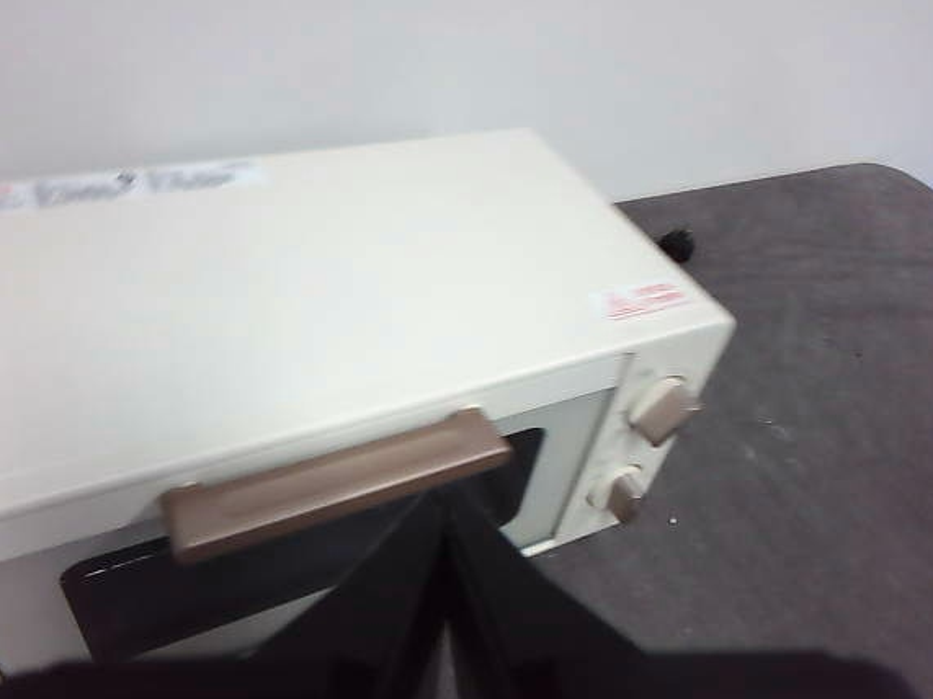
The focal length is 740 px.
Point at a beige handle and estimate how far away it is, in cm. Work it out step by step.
Position in the image: (339, 482)
Opposite edges: (169, 529), (503, 439)
Apparent size = √((503 - 169)² + (529 - 439)²) = 346 px
Real size ≈ 13.3 cm
Depth = focal length × real size / apparent size = 740 × 13.3 / 346 = 28.4 cm
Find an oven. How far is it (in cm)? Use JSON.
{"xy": [286, 298], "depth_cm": 33.5}
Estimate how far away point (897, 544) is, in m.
0.54
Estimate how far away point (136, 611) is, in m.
0.32
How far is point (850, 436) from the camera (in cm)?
61.3
